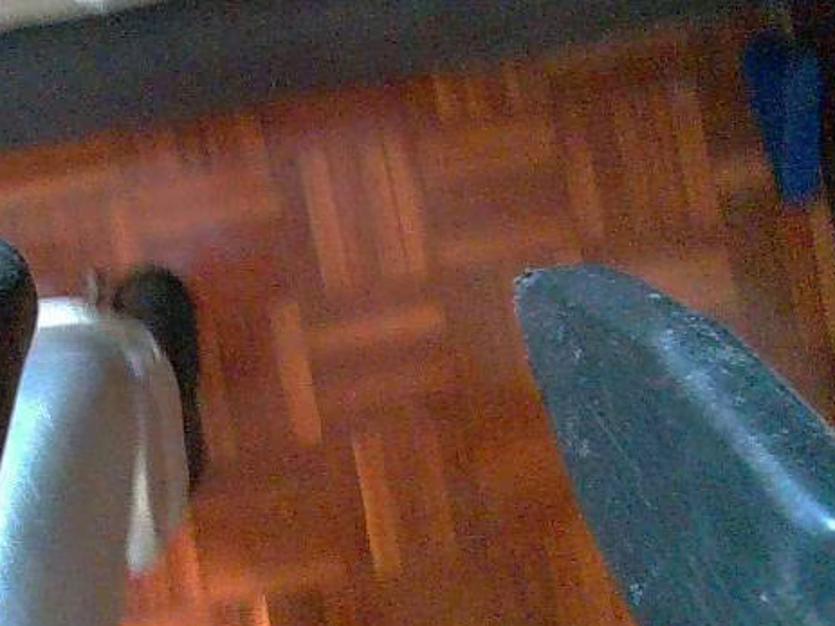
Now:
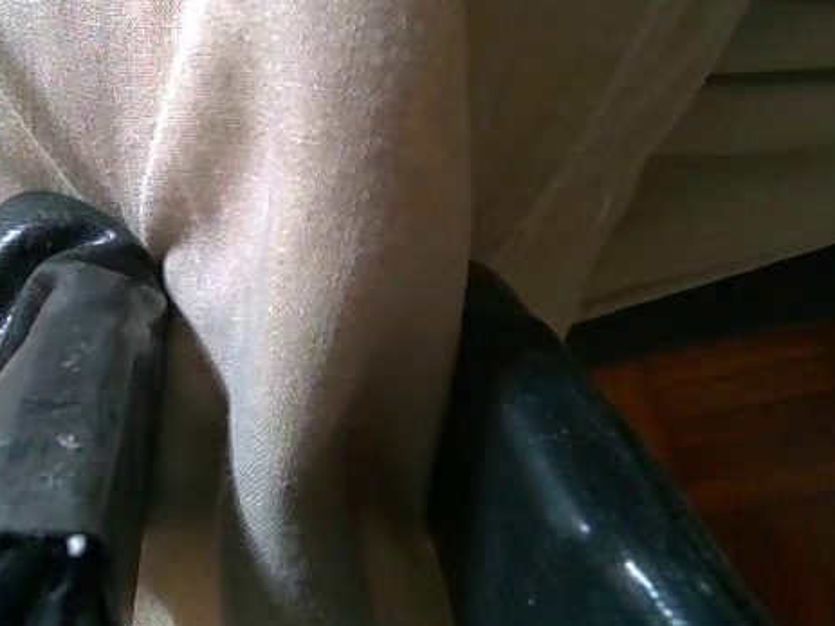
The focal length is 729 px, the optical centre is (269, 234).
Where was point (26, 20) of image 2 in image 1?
out of view
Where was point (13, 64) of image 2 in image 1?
out of view
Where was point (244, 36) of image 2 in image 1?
out of view
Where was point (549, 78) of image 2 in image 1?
out of view
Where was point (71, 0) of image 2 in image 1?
out of view
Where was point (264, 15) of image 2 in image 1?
out of view
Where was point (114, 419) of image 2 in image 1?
on the gripper
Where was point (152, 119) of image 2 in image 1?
out of view
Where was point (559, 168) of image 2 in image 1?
out of view
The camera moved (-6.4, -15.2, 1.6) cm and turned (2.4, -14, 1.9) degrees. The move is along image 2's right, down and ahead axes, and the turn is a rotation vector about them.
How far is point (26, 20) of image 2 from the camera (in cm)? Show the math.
Match in image 1: out of view, so can't triangulate
Estimated depth ~ 8.9 cm
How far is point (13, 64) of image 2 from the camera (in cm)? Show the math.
Match in image 1: out of view, so can't triangulate
Estimated depth ~ 9.2 cm
